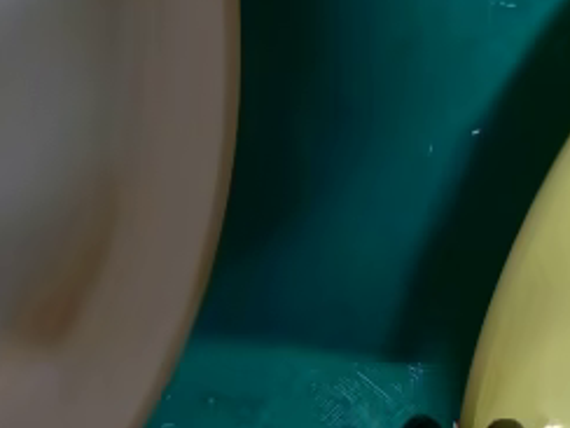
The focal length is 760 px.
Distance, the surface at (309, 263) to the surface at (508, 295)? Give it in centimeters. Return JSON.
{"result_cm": 2.7}
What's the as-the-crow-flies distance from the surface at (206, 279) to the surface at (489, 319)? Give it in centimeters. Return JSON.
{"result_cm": 3.8}
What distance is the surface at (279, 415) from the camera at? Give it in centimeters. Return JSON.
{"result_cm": 11.2}
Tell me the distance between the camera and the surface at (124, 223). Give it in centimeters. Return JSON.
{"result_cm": 10.1}
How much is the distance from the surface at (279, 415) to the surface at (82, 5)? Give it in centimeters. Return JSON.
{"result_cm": 6.0}
